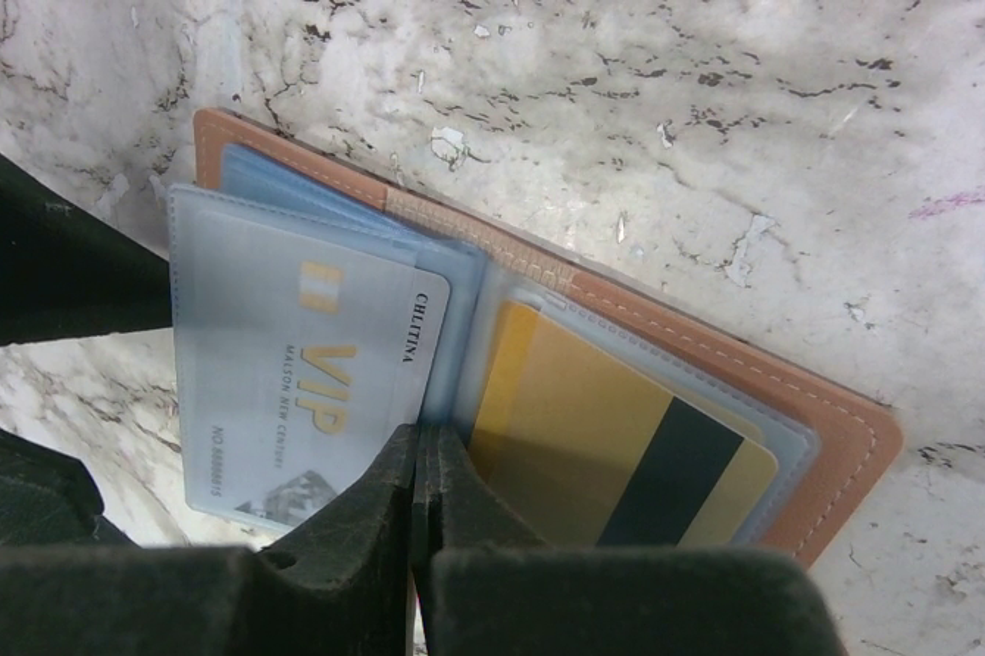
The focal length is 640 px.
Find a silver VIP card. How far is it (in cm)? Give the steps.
Position in the image: (297, 375)
Edge pixels: (176, 345), (422, 404)
Apparent span = √((422 - 176)² + (404 - 345)²) = 253 px
Actual span ≈ 6.1 cm
Depth = focal length · actual span / apparent span = 640 · 6.1 / 253 = 15.4 cm
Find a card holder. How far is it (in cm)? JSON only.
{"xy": [768, 386], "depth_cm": 10.5}
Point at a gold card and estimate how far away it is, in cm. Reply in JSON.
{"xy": [597, 441], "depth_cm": 12.1}
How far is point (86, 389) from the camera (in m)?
0.256
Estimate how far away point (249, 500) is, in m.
0.173
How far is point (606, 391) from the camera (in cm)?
11.7
